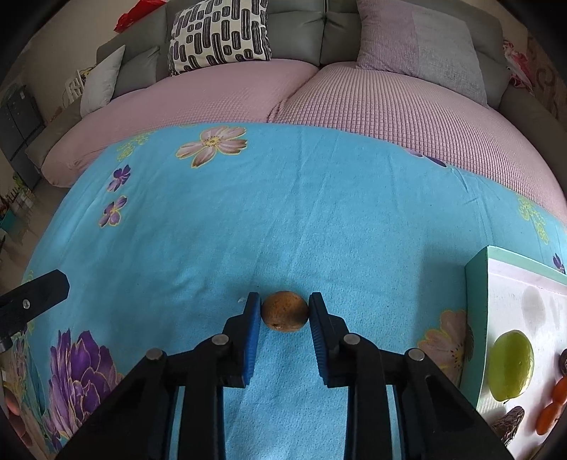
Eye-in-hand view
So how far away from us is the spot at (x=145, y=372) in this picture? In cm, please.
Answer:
~5.3 cm
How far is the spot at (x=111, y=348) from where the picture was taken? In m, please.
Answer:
~0.115 m
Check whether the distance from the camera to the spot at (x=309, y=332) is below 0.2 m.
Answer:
yes
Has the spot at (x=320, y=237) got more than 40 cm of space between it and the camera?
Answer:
no
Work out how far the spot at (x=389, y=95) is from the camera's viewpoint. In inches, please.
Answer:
~11.1 in
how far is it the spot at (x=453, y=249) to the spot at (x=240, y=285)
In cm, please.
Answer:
~16.8 cm
